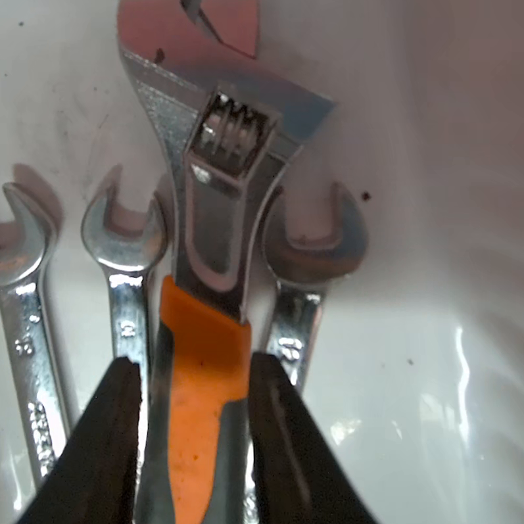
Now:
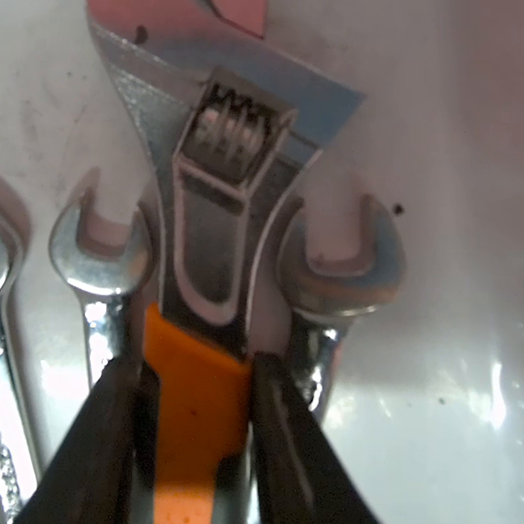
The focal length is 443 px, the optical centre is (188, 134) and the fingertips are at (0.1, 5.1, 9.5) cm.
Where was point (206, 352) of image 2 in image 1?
[211, 313]
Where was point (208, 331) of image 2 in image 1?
[213, 297]
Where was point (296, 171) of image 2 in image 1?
[283, 163]
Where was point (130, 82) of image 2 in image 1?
[151, 93]
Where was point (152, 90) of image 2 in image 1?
[168, 99]
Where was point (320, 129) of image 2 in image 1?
[300, 130]
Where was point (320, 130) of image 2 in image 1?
[300, 131]
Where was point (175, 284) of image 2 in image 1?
[186, 258]
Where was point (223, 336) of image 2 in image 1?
[226, 301]
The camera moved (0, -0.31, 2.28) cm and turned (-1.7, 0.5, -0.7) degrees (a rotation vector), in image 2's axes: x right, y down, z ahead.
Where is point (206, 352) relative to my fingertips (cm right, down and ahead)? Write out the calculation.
Match in image 1: (211, 313)
Lens distortion: small
Corrected for the turn = (211, 313) rotated by (1.7, -0.5, 0.7) degrees = (205, 298)
Shift in y = 298 - 352 = -54 px
Pixels from centre = 298 - 134 = 164 px
Depth = (focal length · move down - pixels from centre · move ahead) / shift = (443 · (-0.31) - 164 · 2.28) / (-54) = (-137.33 - 373.92) / (-54) = -511.25 / (-54) = 9.5 cm
Right of the camera ≈ 0.4 cm
Down from the camera ≈ 4.3 cm
From the fingertips = (right, down, depth) - fingertips = (0.4, 4.3, 9.5) - (0.1, 5.1, 9.5) = (0.3, -0.8, 0.0) cm
Between the fingers? yes
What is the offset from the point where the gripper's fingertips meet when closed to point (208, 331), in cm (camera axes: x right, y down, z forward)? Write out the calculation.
Match in image 1: (213, 297)
Lens distortion: small
Corrected for the turn = (213, 297) rotated by (1.7, -0.5, 0.7) degrees = (207, 282)
Shift in y = 282 - 331 = -49 px
Pixels from centre = 282 - 134 = 148 px
Depth = (focal length · move down - pixels from centre · move ahead) / shift = (443 · (-0.31) - 148 · 2.28) / (-49) = (-137.33 - 337.44) / (-49) = -474.77 / (-49) = 9.7 cm
Right of the camera ≈ 0.5 cm
Down from the camera ≈ 4.0 cm
From the fingertips = (right, down, depth) - fingertips = (0.5, 4.0, 9.7) - (0.1, 5.1, 9.5) = (0.4, -1.1, 0.2) cm
Between the fingers? maybe
